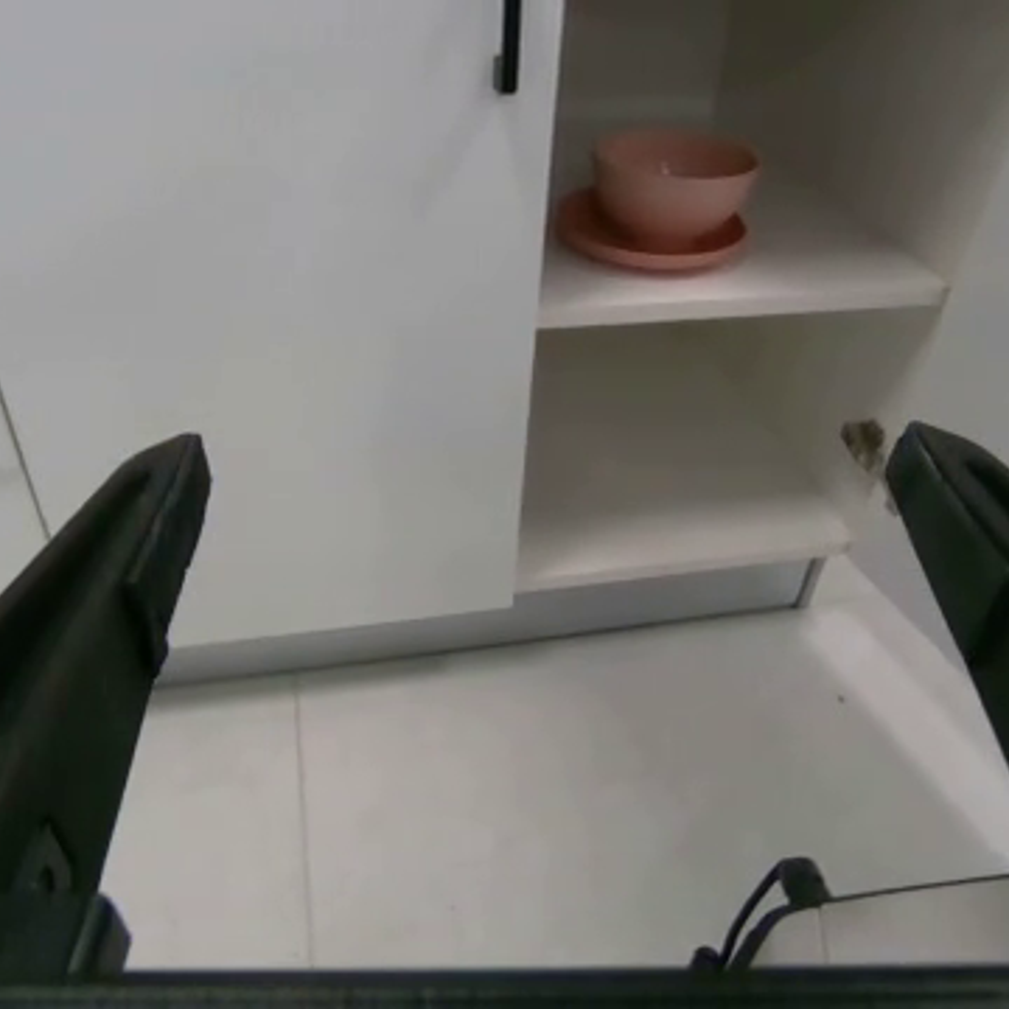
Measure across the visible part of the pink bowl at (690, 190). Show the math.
Real size ≈ 13.1 cm
Endpoints: (595, 190), (749, 190)
Size in the image = 749 - 595 = 154 px
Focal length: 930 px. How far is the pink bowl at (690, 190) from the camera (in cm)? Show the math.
Depth = focal length * real size / size in the image = 930 * 13.1 / 154 = 79.1 cm
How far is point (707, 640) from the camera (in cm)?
101.1
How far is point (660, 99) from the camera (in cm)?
109.7
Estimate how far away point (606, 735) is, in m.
0.912
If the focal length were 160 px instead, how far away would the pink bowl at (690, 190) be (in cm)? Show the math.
Depth = focal length * real size / size in the image = 160 * 13.1 / 154 = 13.6 cm
